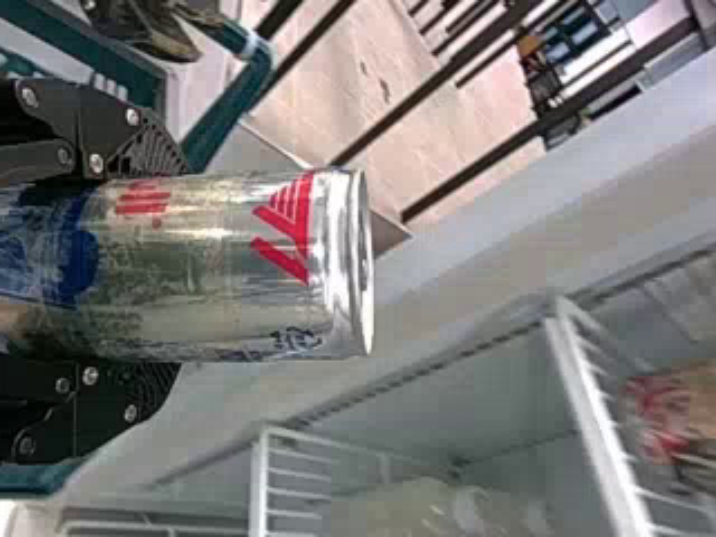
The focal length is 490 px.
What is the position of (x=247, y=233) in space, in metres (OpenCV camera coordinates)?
(-0.028, -0.009, 0.120)

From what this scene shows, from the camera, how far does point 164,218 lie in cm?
12.4

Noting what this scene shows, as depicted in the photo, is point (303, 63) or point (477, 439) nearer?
point (477, 439)

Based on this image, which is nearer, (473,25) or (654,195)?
(654,195)

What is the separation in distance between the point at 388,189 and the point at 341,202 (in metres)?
1.35

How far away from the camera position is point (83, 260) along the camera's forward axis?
0.12 meters

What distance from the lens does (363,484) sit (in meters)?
0.51

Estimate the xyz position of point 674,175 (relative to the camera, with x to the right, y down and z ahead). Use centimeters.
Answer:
(14.7, -4.3, 22.8)

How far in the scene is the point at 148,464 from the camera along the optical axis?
549mm

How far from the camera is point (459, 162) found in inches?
82.33

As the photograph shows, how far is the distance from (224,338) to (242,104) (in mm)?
201

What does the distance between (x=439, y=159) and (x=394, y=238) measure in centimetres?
69.3

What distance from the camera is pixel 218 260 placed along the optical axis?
0.393 ft

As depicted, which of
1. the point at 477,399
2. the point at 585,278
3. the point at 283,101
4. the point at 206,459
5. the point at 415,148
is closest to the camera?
the point at 585,278

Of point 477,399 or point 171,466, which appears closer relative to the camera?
point 477,399

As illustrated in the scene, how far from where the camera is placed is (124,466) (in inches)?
22.40

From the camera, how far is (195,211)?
4.91 inches

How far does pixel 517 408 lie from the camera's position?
1.532 ft

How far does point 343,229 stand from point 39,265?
0.08m

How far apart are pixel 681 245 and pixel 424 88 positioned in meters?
1.00

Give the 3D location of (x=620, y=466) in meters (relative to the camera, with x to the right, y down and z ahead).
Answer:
(0.123, 0.093, 0.229)

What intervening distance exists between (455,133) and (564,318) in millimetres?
2135

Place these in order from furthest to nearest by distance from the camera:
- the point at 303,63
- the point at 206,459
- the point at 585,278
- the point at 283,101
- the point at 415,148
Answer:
the point at 415,148
the point at 303,63
the point at 283,101
the point at 206,459
the point at 585,278
